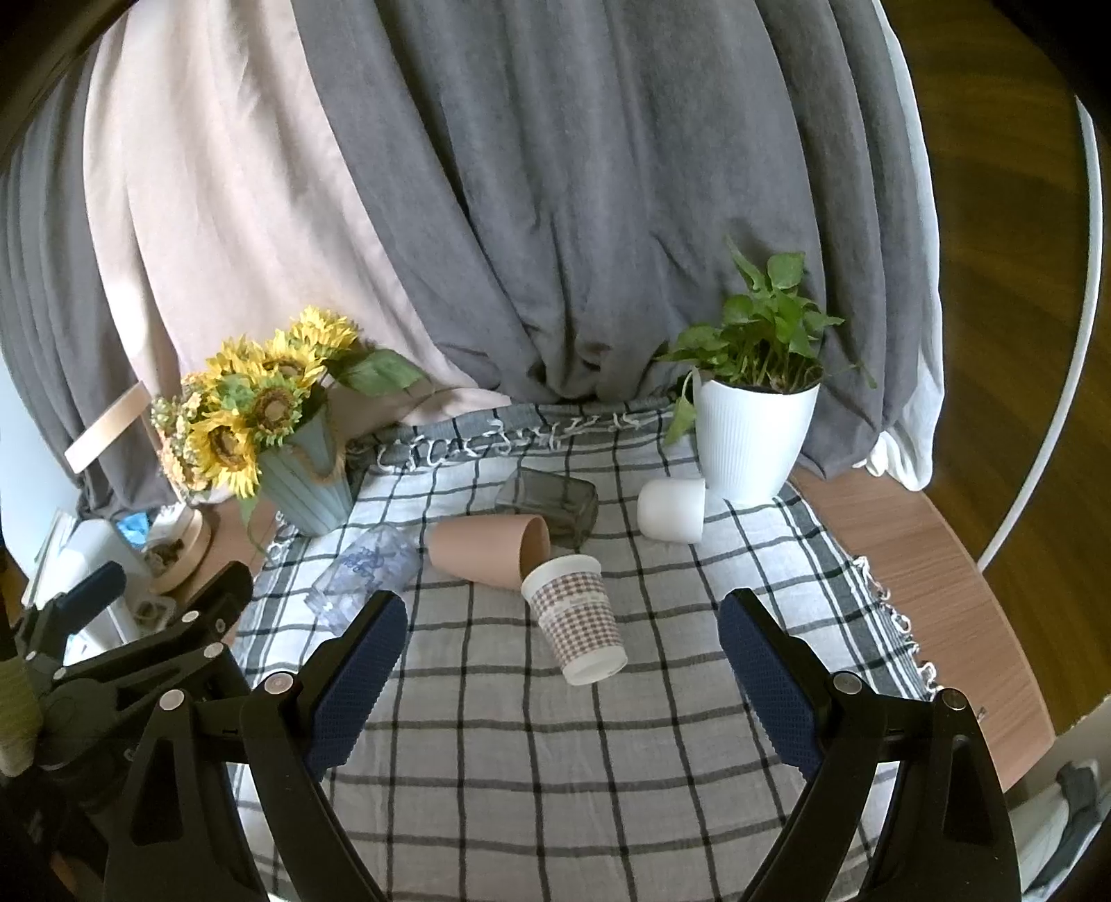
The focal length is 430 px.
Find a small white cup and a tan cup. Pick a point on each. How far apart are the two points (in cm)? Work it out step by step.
Small white cup: at (670, 511), depth ≈ 41.3 cm
Tan cup: at (489, 550), depth ≈ 37.8 cm
Offset across the image ≈ 17.5 cm
Depth offset = 41.3 − 37.8 = 3.5 cm
Total distance = √(offset across the image² + depth offset²) = √(17.5² + 3.5²) = 17.8 cm
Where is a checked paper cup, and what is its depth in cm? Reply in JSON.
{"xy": [580, 623], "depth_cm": 31.2}
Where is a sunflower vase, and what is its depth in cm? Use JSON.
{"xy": [305, 479], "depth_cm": 44.9}
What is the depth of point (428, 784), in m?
0.26
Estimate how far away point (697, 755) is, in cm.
26.1
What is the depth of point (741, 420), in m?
0.38
